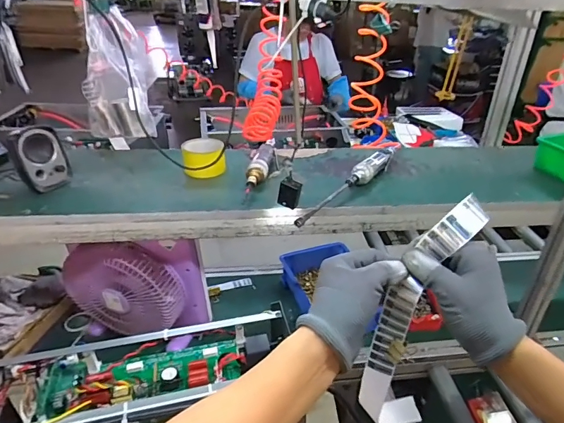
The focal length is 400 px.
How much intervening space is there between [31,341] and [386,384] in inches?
33.40

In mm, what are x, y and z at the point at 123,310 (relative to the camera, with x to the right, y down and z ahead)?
(-339, 213, 898)

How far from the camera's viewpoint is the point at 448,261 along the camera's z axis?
1.211 ft

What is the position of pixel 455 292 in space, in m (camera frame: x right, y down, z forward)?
(0.151, 0.070, 0.339)

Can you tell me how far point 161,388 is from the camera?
61.0 centimetres

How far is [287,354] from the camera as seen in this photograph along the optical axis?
319mm

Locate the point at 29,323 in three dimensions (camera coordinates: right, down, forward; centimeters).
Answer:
(-57.9, 26.0, 98.4)

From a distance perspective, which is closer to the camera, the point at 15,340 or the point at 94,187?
the point at 94,187

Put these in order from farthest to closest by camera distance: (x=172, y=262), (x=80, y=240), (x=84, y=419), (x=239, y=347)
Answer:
(x=172, y=262) > (x=80, y=240) > (x=239, y=347) > (x=84, y=419)

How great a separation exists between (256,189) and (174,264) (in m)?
0.24

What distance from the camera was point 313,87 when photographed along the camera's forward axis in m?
2.11

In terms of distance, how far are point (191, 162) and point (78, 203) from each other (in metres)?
0.22

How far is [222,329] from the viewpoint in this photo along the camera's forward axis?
0.66 m

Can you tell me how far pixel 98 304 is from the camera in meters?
0.92

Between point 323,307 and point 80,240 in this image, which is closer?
point 323,307

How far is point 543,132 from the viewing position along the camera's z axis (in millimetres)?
2060

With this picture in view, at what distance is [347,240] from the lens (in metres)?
1.39

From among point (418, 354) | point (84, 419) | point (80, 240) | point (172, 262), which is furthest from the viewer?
point (418, 354)

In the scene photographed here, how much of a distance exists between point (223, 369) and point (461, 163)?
2.684 ft

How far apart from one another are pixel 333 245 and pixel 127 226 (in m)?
0.61

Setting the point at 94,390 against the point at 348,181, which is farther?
the point at 348,181

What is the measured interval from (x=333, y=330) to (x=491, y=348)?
0.14m

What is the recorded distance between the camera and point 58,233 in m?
0.73
